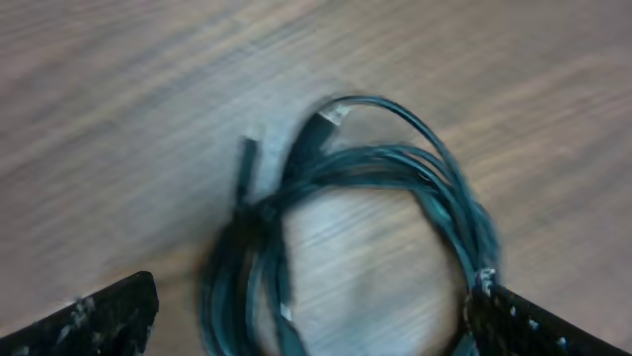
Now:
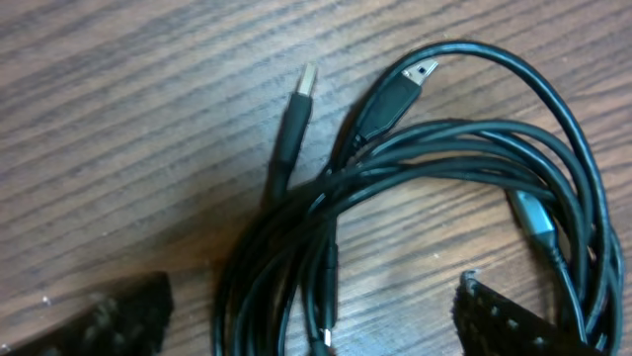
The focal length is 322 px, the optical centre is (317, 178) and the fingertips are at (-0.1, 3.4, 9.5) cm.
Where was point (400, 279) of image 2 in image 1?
[340, 268]
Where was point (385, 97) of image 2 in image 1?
[313, 134]
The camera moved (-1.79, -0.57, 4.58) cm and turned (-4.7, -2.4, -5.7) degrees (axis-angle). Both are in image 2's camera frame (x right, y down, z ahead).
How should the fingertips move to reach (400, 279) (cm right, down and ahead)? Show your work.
Same point in image 1: (340, 268)
Lens distortion: small
Corrected for the turn = (340, 268) rotated by (4.7, 2.4, 5.7) degrees = (345, 243)
Parallax in x = 345 − 400 = -55 px
Pixels from centre = 345 − 317 = 28 px
Depth = (focal length × move right − pixels from centre × move ahead) / parallax = (322 × (-1.79) − 28 × 4.58) / (-55) = (-576.38 − 128.24) / (-55) = -704.62 / (-55) = 12.8 cm
Right of the camera = (x − centre x) × depth / focal length = (400 − 317) × 12.8 / 322 = 3.3 cm
Down from the camera = (y − centre y) × depth / focal length = (279 − 178) × 12.8 / 322 = 4.0 cm
Offset = (right, down, depth) − fingertips = (3.3, 4.0, 12.8) − (-0.1, 3.4, 9.5) = (3.4, 0.6, 3.3) cm
Between the fingers? no
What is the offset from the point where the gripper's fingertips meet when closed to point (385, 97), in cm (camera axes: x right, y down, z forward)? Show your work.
Same point in image 1: (313, 134)
Lens distortion: small
Corrected for the turn = (313, 134) rotated by (4.7, 2.4, 5.7) degrees = (332, 107)
Parallax in x = 332 − 385 = -53 px
Pixels from centre = 332 − 317 = 15 px
Depth = (focal length × move right − pixels from centre × move ahead) / parallax = (322 × (-1.79) − 15 × 4.58) / (-53) = (-576.38 − 68.7) / (-53) = -645.08 / (-53) = 12.2 cm
Right of the camera = (x − centre x) × depth / focal length = (385 − 317) × 12.2 / 322 = 2.6 cm
Down from the camera = (y − centre y) × depth / focal length = (97 − 178) × 12.2 / 322 = -3.1 cm
Offset = (right, down, depth) − fingertips = (2.6, -3.1, 12.2) − (-0.1, 3.4, 9.5) = (2.7, -6.5, 2.7) cm
Between the fingers? no
